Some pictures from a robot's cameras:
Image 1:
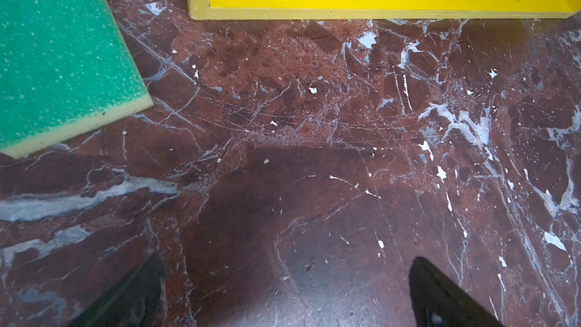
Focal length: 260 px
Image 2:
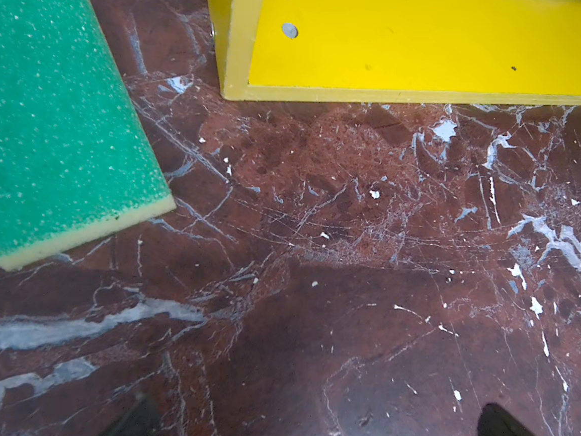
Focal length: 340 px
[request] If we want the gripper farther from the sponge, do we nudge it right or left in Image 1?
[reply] Right
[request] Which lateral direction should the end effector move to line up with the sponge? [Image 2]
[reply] Left
